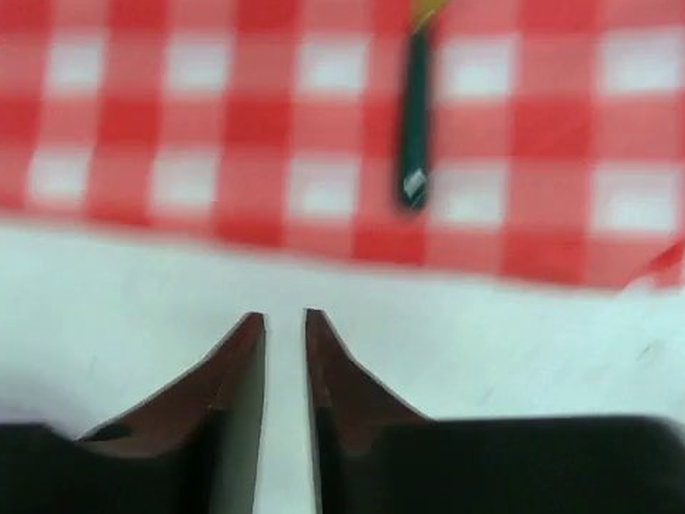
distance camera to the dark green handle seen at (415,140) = 24.0 cm.
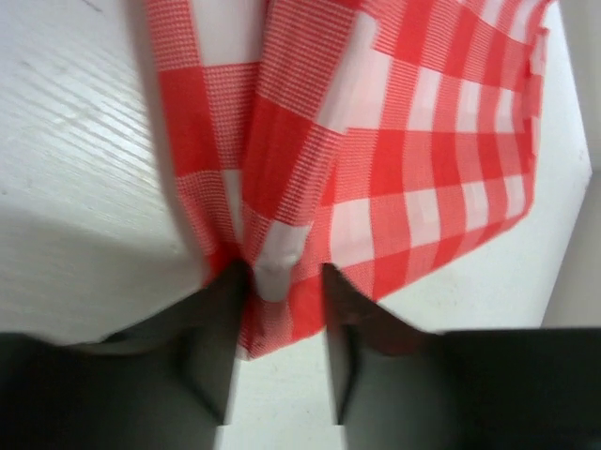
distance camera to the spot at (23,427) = 3.4 cm.
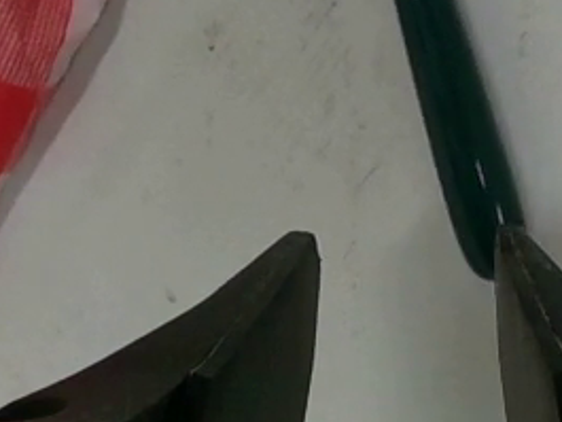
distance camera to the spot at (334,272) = 20.4 cm.
